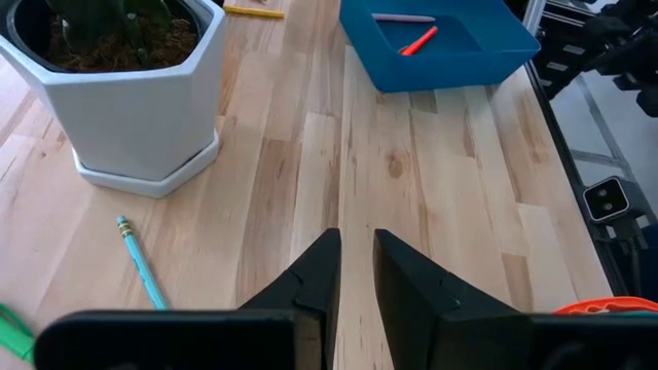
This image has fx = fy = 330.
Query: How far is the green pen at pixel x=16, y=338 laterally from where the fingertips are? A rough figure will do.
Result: 22 centimeters to the left
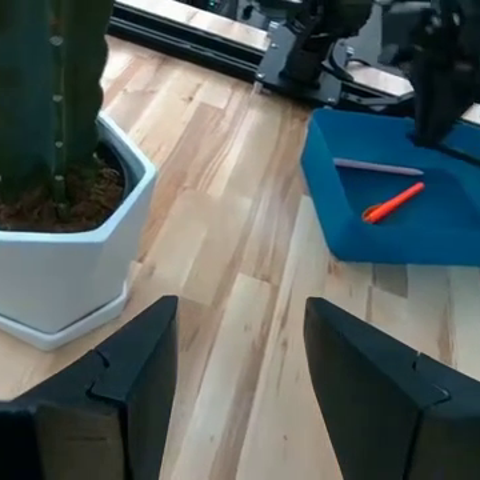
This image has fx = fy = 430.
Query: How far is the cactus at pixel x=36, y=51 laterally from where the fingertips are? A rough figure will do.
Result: 9 centimeters to the left
